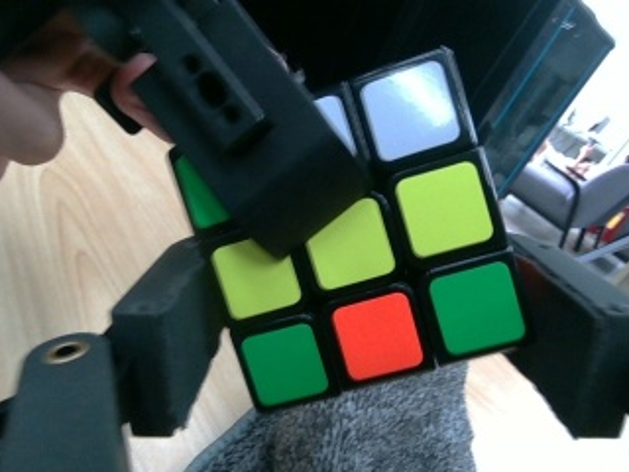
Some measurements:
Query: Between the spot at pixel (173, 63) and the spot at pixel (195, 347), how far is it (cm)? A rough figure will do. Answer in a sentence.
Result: The vector from the spot at pixel (195, 347) to the spot at pixel (173, 63) has a length of 5 cm.
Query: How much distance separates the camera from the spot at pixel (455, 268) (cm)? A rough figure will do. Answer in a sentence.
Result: From the lens, the spot at pixel (455, 268) is about 8 cm away.
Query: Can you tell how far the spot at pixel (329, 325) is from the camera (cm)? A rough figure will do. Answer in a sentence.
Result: The picture puts the spot at pixel (329, 325) at a depth of 9 cm.
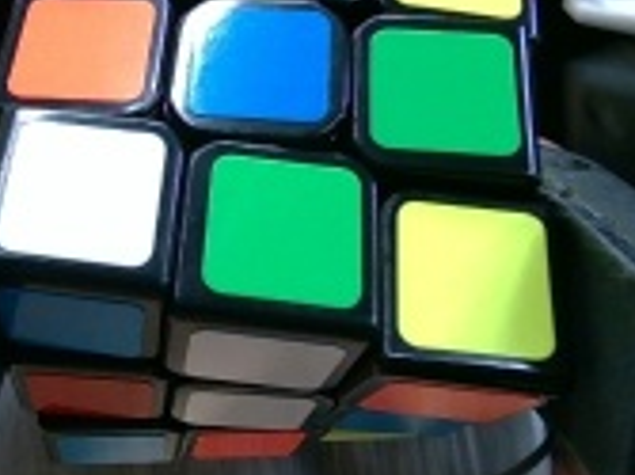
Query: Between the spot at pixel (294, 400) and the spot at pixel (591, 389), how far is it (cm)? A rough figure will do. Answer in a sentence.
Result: The vector from the spot at pixel (591, 389) to the spot at pixel (294, 400) has a length of 3 cm.
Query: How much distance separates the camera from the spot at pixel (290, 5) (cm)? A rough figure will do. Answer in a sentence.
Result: From the lens, the spot at pixel (290, 5) is about 9 cm away.
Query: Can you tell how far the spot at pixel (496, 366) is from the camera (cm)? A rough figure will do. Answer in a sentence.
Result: The picture puts the spot at pixel (496, 366) at a depth of 8 cm.
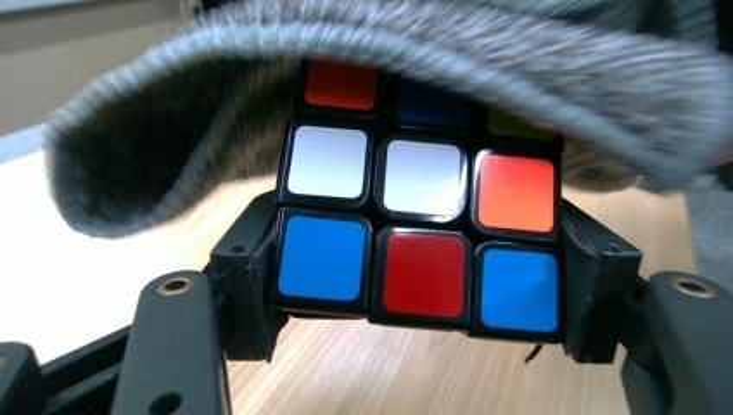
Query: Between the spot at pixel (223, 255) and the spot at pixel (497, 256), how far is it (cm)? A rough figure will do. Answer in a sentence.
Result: The vector from the spot at pixel (497, 256) to the spot at pixel (223, 255) has a length of 6 cm.
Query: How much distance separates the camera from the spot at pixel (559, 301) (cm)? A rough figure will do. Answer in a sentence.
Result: From the lens, the spot at pixel (559, 301) is about 8 cm away.
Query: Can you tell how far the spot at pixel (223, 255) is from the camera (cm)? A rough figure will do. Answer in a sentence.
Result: The picture puts the spot at pixel (223, 255) at a depth of 7 cm.
